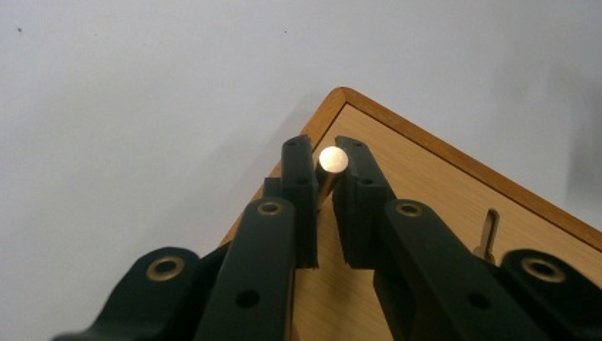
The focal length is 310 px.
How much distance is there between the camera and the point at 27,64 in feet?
0.463

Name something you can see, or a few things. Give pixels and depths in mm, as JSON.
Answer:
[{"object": "small metal pin", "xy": [331, 161], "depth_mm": 97}]

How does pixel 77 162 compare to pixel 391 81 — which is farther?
pixel 391 81

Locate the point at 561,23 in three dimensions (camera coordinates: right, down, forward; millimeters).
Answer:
(211, -118, 245)

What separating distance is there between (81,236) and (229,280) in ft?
0.297

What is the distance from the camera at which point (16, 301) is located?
0.334 ft

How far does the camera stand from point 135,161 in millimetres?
130

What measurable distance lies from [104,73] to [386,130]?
0.134 meters

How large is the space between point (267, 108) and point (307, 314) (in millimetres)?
101

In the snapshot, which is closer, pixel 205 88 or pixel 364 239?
pixel 364 239

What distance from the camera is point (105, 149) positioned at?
13.0cm

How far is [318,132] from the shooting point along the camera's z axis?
0.116m

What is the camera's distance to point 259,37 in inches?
6.94

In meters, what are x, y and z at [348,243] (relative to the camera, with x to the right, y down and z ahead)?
(0.013, 0.020, 0.081)

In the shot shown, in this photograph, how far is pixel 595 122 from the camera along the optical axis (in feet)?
0.647

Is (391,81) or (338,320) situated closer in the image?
(338,320)

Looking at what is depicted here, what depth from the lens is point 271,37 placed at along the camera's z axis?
0.585ft

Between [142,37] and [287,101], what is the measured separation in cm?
8.4
